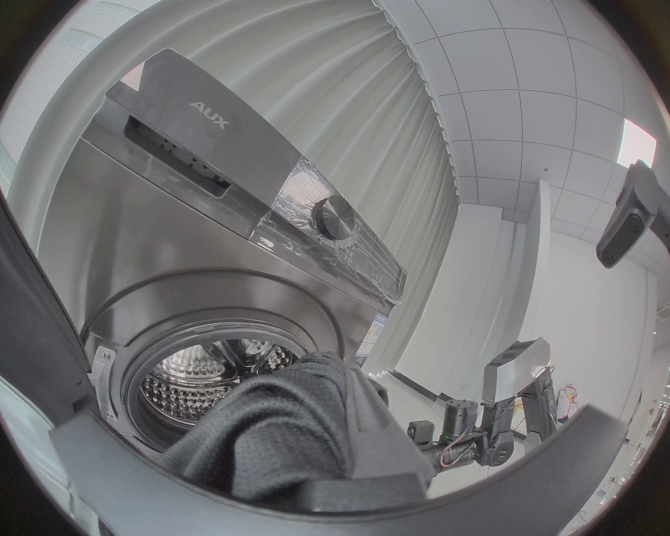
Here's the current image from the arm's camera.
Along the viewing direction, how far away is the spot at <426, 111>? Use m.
Approx. 1.32 m
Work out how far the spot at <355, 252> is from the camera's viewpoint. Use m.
Approx. 0.29 m
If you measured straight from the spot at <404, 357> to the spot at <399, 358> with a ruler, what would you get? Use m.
Approx. 0.08 m
